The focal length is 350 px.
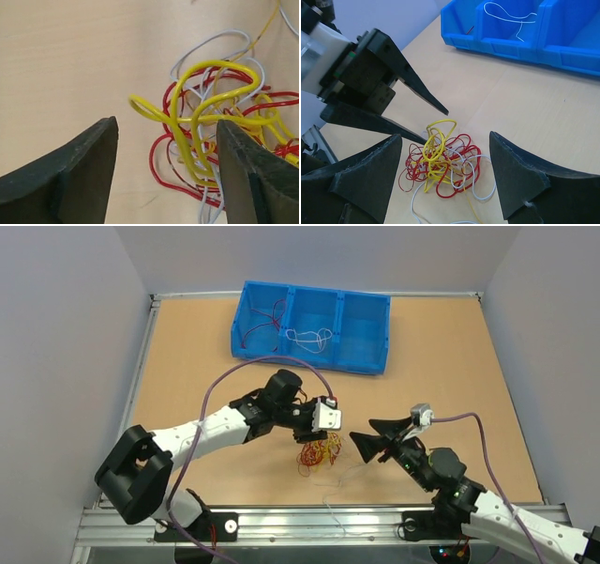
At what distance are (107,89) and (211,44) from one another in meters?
0.088

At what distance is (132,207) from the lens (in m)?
0.263

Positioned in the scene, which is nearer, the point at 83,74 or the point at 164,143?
the point at 164,143

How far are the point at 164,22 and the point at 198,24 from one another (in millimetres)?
26

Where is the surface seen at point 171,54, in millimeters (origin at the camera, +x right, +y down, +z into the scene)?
(17, -43, 259)

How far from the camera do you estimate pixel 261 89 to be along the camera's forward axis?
232mm

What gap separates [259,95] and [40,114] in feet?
0.577

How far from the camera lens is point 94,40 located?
0.917ft

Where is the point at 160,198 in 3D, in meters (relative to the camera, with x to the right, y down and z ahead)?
(0.009, 0.063, 0.257)

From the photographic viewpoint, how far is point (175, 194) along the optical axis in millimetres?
253

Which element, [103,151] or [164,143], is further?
[164,143]

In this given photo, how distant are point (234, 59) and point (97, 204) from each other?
162 millimetres

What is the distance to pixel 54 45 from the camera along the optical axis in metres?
0.291

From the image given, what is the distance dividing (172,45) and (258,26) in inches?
2.54

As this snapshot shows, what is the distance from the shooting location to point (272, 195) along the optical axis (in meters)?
0.068

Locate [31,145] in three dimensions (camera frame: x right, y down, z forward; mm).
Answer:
(-96, 27, 293)

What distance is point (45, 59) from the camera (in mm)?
293

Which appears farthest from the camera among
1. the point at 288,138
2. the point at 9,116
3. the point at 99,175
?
the point at 9,116

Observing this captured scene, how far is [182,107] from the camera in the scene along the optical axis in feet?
0.826

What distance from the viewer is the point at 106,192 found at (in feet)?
0.436

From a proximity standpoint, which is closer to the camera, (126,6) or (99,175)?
(99,175)

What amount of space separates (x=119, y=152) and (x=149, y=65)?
71 mm

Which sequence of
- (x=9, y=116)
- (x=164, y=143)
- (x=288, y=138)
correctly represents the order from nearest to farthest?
(x=288, y=138)
(x=164, y=143)
(x=9, y=116)
